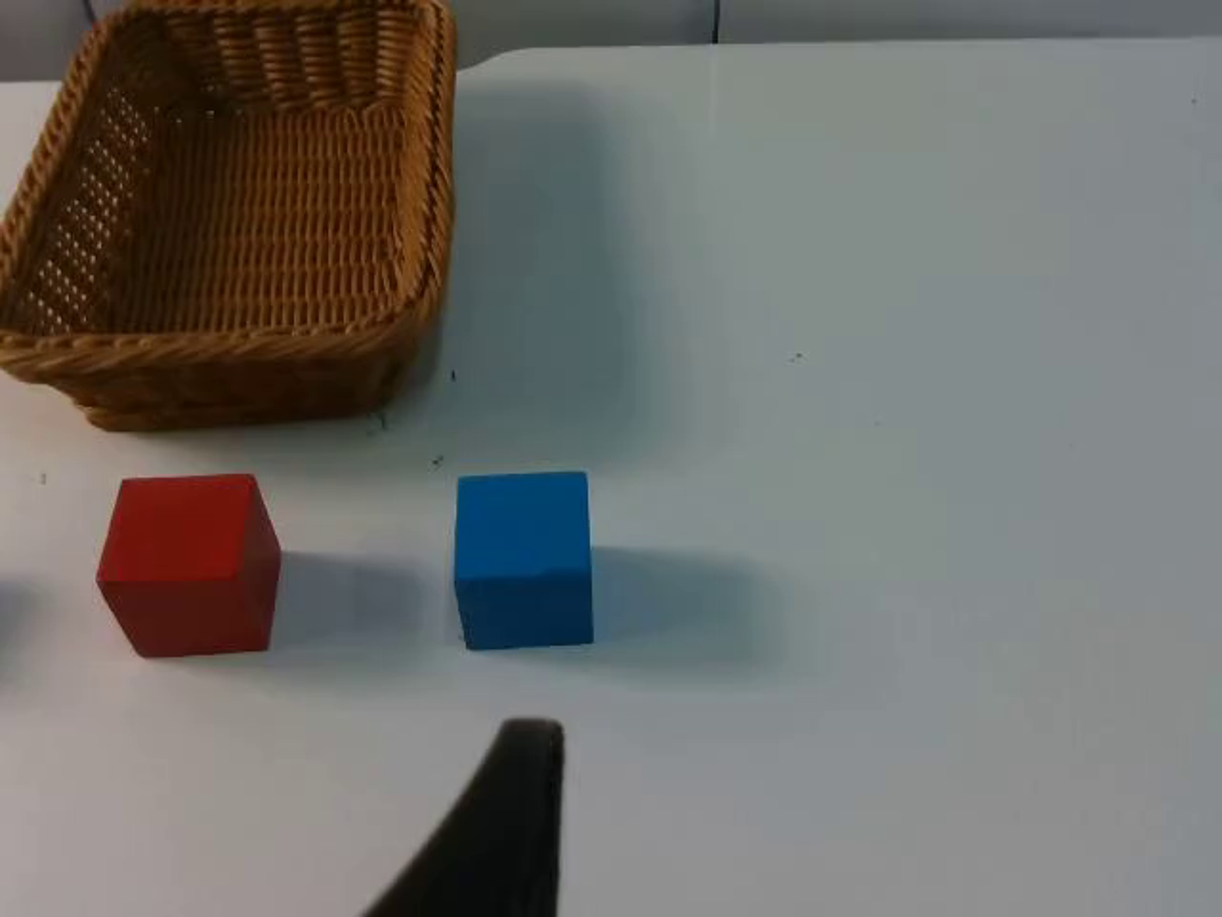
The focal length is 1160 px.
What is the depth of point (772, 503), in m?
0.50
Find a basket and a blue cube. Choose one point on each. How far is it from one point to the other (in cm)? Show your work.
Basket: pixel (210, 354), depth ≈ 46.6 cm
Blue cube: pixel (524, 556), depth ≈ 42.2 cm
Gap across the image ≈ 15.0 cm
Depth gap = 46.6 − 42.2 = 4.4 cm
Total distance = √(gap across the image² + depth gap²) = √(15.0² + 4.4²) = 15.6 cm
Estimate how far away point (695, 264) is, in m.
0.61
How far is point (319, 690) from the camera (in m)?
0.44
